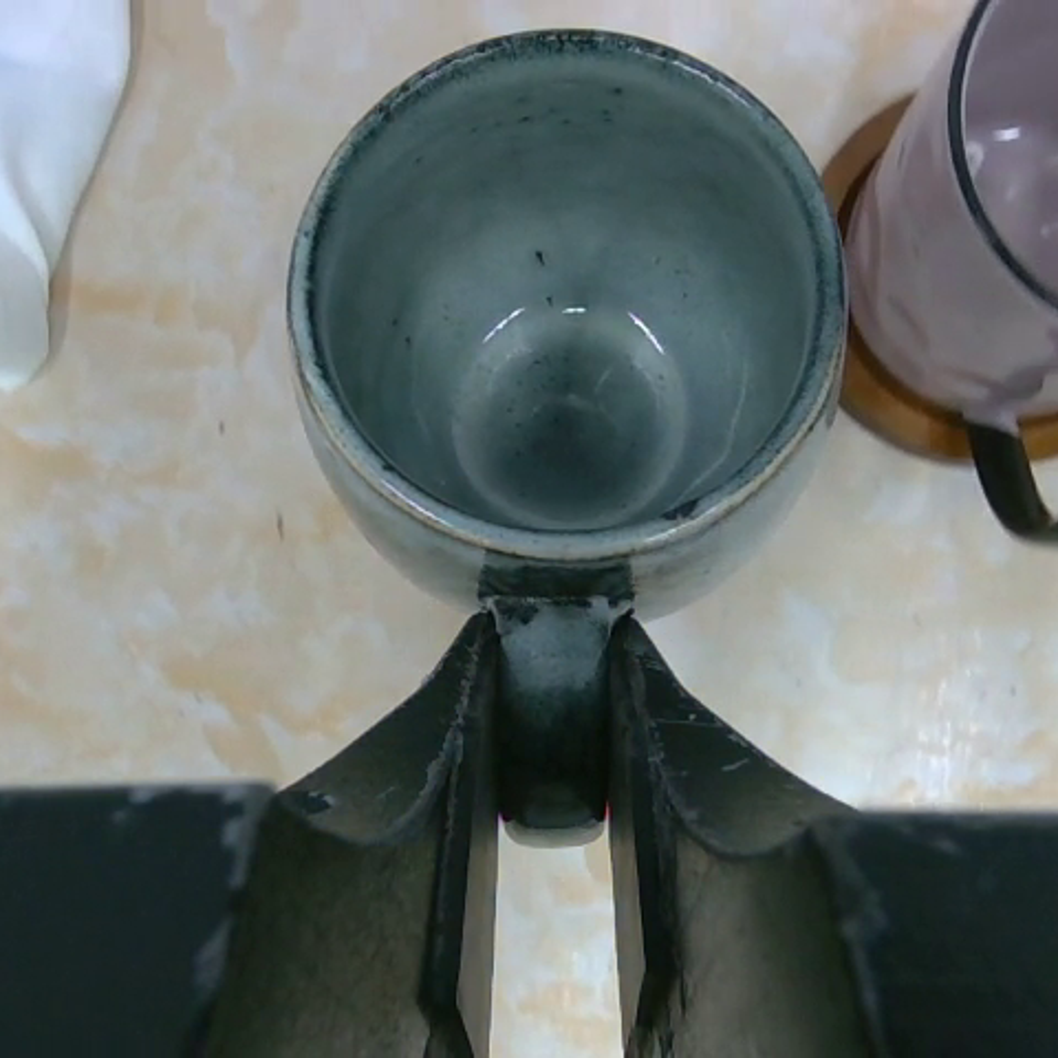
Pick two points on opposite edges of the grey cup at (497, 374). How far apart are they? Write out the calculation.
Physical size ≈ 8.2 cm
Opposite edges: (294, 250), (762, 536)
Size in the image = √((762 - 294)² + (536 - 250)²) = 548 px
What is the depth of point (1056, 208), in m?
0.228
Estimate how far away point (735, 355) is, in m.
0.158
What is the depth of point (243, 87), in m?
0.257
